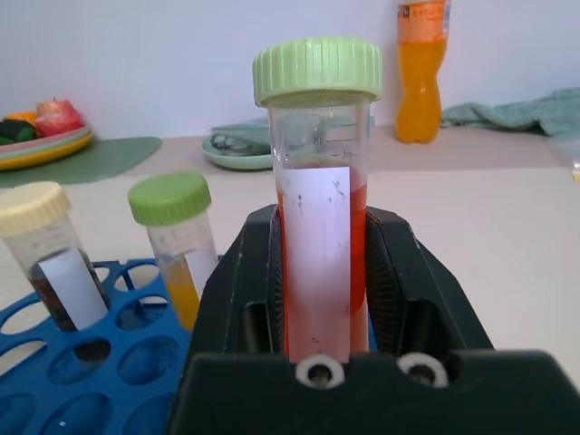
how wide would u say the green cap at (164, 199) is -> About 1.3 in.
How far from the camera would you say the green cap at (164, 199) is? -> About 5.9 in.
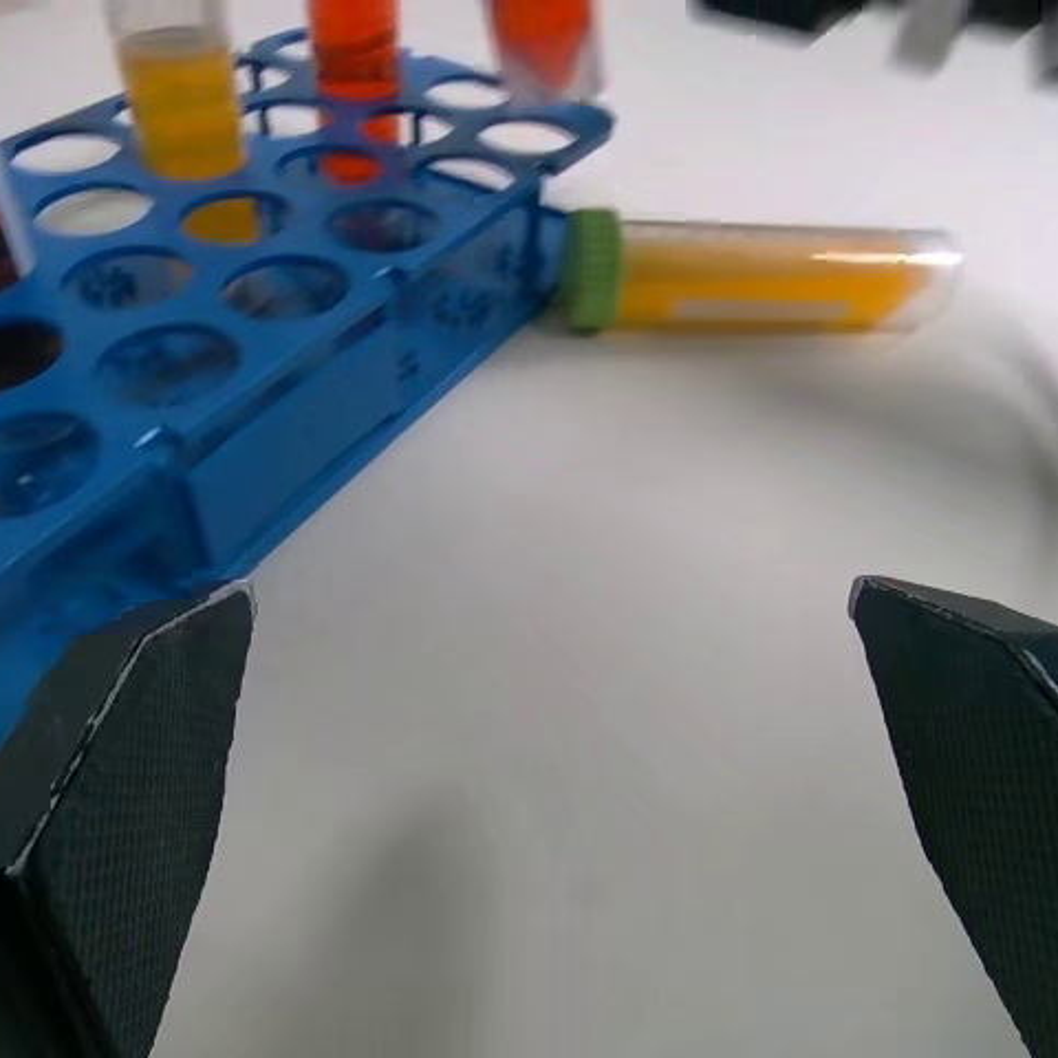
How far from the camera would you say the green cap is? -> About 9.7 in.
